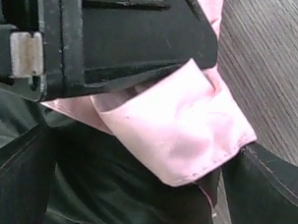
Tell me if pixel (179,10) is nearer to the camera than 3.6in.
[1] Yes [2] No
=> [2]
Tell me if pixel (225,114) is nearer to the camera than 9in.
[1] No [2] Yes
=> [2]
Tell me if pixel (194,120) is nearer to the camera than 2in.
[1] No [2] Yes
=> [1]
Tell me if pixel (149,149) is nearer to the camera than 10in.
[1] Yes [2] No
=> [1]
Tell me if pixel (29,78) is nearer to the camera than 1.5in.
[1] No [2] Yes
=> [1]
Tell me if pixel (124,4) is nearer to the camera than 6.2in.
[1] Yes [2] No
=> [1]
